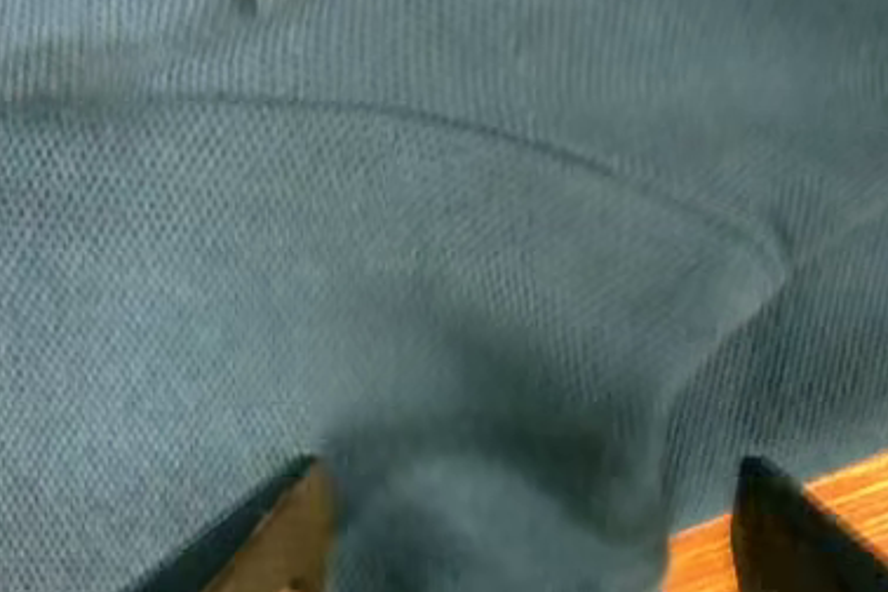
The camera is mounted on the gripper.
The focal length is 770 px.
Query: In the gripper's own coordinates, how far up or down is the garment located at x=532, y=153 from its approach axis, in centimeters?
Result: up by 3.4
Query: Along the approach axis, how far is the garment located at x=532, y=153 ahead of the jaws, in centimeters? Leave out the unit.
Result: 3.1
